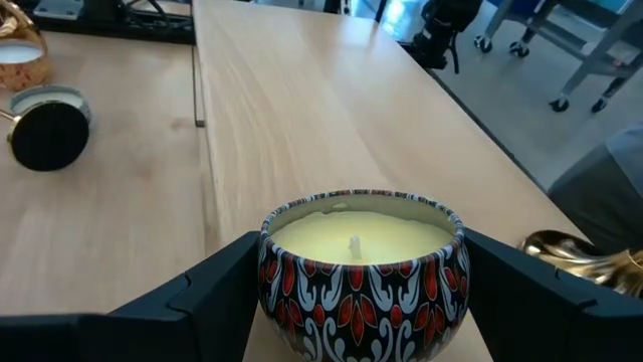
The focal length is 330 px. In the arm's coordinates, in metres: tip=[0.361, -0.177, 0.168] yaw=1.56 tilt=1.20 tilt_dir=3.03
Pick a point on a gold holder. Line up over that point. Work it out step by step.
Gold holder: at (577, 258)
Where the gripper would land: (353, 240)
Offset right in the picture ≈ 0.116 m
Offset up in the picture ≈ 0.020 m (measured parallel to the ground, though from here the point appears below the landing spot)
Picture right, in the arm's axes = (cos(yaw), sin(yaw)) = (cos(1.56), sin(1.56)) = (0.011, 1.000)
Picture up, in the arm's axes = (-sin(yaw), cos(yaw)) = (-1.000, 0.011)
Move = offset right × picture right + offset up × picture up = 0.116 × (0.011, 1.000) + 0.020 × (-1.000, 0.011) = (-0.019, 0.116) m
Target = tip + move = (0.361, -0.177) + (-0.019, 0.116) = (0.342, -0.061) m
Distance to move = √((-0.019)² + 0.116²) = 0.118 m
Lined up already (within 0.02 m)? 0.118 ≥ 0.02, so no
